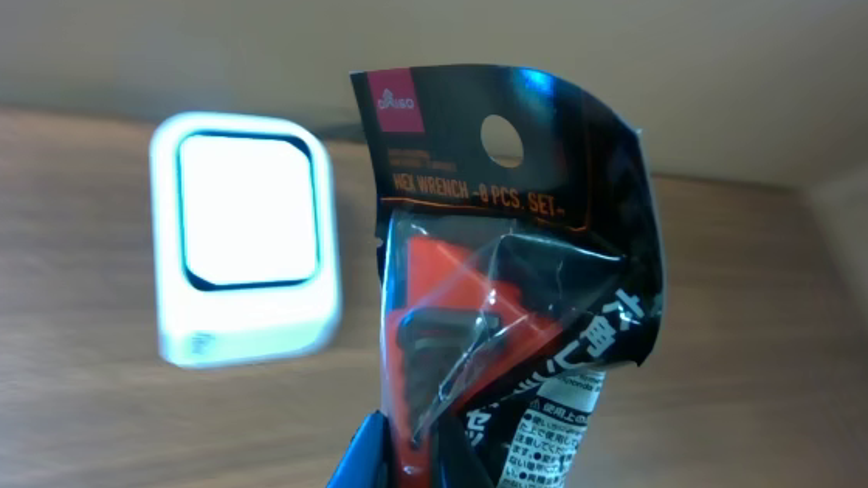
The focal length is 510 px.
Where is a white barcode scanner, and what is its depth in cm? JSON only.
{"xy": [244, 191], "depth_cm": 26.6}
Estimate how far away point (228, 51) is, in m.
0.331
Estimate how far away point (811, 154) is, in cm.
59.5
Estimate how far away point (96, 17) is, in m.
0.290
